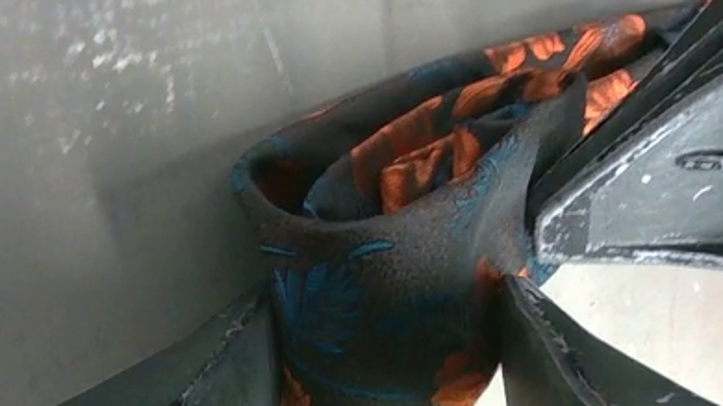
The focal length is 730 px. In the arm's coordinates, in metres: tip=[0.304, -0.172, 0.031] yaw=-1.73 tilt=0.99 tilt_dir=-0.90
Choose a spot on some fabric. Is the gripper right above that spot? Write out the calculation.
Fabric: pixel (434, 210)
Going straight down, the gripper lands at: (388, 294)
Offset right in the picture ≈ -0.009 m (measured parallel to the ground, though from here the point appears right of the landing spot)
Offset up in the picture ≈ 0.022 m
Picture right, in the arm's axes = (cos(yaw), sin(yaw)) = (cos(-1.73), sin(-1.73)) = (-0.159, -0.987)
Picture up, in the arm's axes = (-sin(yaw), cos(yaw)) = (0.987, -0.159)
Move = offset right × picture right + offset up × picture up = -0.009 × (-0.159, -0.987) + 0.022 × (0.987, -0.159) = (0.023, 0.005) m
Target = tip + move = (0.304, -0.172) + (0.023, 0.005) = (0.327, -0.167) m
Distance to move = √(0.023² + 0.005²) = 0.024 m
Lined up (within 0.02 m)? 0.024 ≥ 0.02, so no
